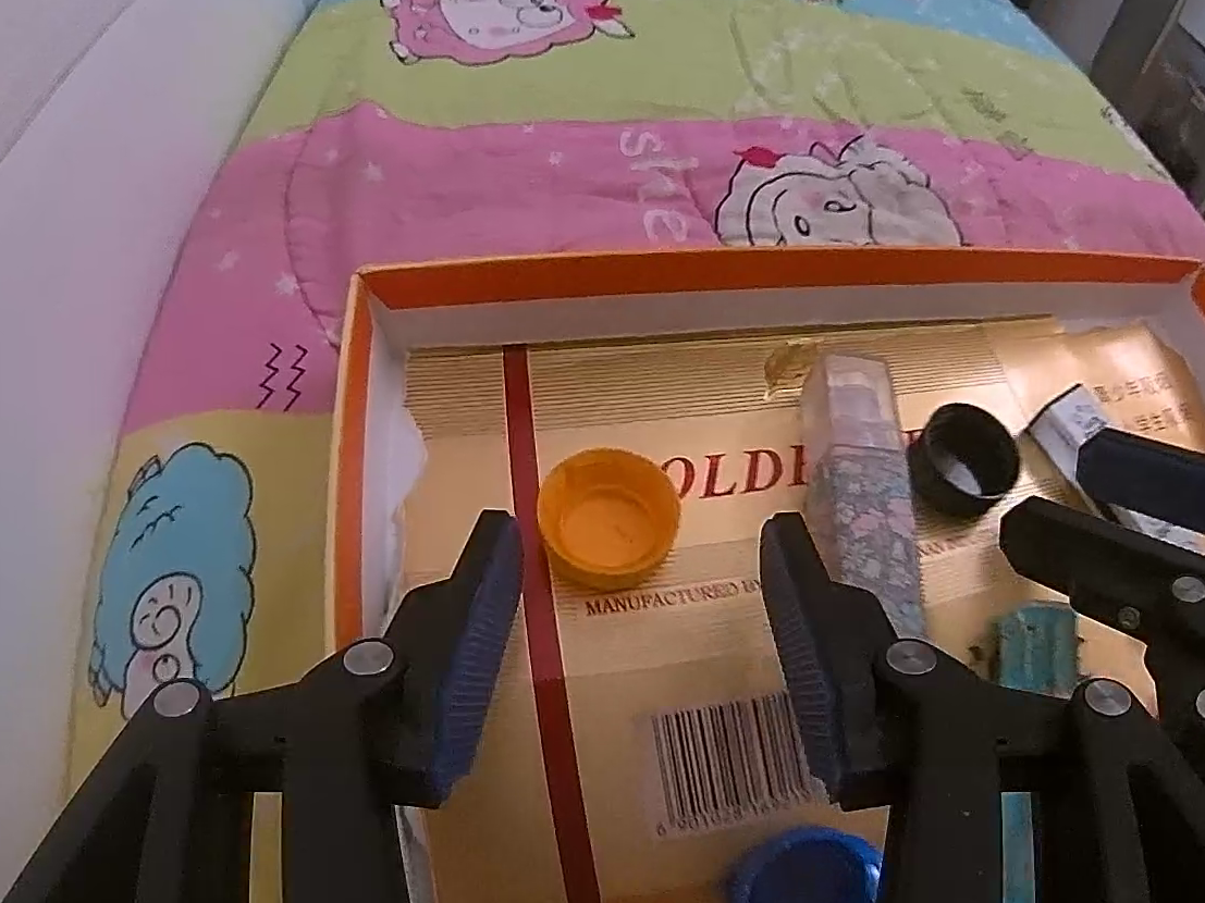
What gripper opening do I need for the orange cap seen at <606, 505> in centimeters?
3.0 centimeters

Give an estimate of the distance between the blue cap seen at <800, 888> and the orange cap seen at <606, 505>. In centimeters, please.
9.3 centimeters

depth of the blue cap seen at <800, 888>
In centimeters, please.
9.6 centimeters

